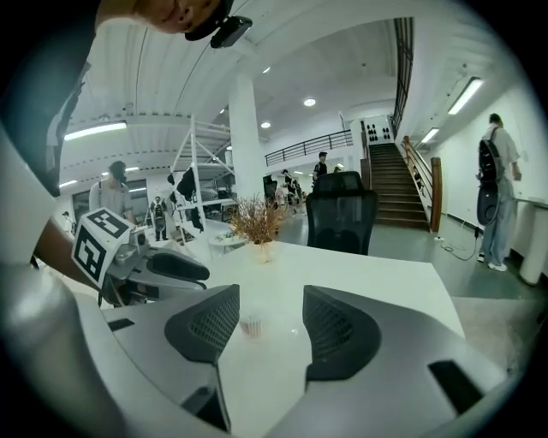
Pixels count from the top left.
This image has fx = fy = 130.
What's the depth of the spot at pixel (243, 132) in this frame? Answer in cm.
123.4 centimetres

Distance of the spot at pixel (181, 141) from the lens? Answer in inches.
102.1 inches

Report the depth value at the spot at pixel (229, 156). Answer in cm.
146.4 centimetres

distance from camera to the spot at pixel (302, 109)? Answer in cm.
475.2 centimetres

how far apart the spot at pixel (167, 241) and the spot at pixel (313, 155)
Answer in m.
6.386 metres

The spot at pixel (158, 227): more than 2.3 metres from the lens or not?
yes

